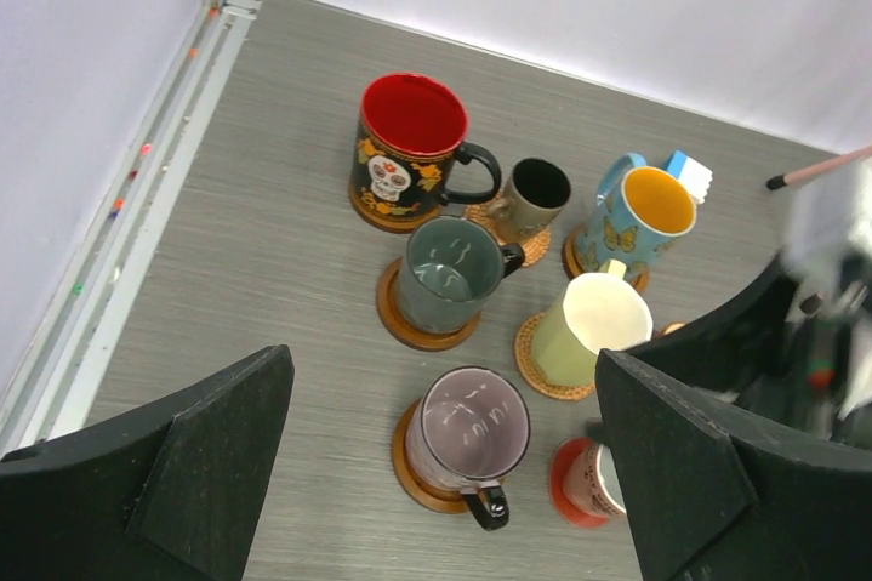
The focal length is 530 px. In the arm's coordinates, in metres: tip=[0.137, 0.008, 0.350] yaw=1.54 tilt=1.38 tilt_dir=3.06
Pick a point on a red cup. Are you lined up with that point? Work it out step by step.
Red cup: pixel (411, 134)
Spot straight below the gripper: (346, 504)
Error right in the picture ≈ 0.027 m
Error up in the picture ≈ 0.355 m
Picture right, in the arm's axes = (cos(yaw), sin(yaw)) = (cos(1.54), sin(1.54)) = (0.031, 1.000)
Picture up, in the arm's axes = (-sin(yaw), cos(yaw)) = (-1.000, 0.031)
Move = error right * picture right + error up * picture up = 0.027 * (0.031, 1.000) + 0.355 * (-1.000, 0.031) = (-0.354, 0.038) m
New position = tip + move = (0.137, 0.008) + (-0.354, 0.038) = (-0.217, 0.046) m
Distance to move = sqrt((-0.354)^2 + 0.038^2) = 0.356 m
Lined up (within 0.02 m)? 0.356 >= 0.02, so no
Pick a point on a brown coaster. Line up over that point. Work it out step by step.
Brown coaster: pixel (432, 342)
Spot straight below the gripper: (346, 504)
Error right in the picture ≈ 0.068 m
Error up in the picture ≈ 0.150 m
Picture right, in the arm's axes = (cos(yaw), sin(yaw)) = (cos(1.54), sin(1.54)) = (0.031, 1.000)
Picture up, in the arm's axes = (-sin(yaw), cos(yaw)) = (-1.000, 0.031)
Move = error right * picture right + error up * picture up = 0.068 * (0.031, 1.000) + 0.150 * (-1.000, 0.031) = (-0.148, 0.073) m
New position = tip + move = (0.137, 0.008) + (-0.148, 0.073) = (-0.011, 0.081) m
Distance to move = sqrt((-0.148)^2 + 0.073^2) = 0.165 m
Already lined up (within 0.02 m)? 0.165 >= 0.02, so no
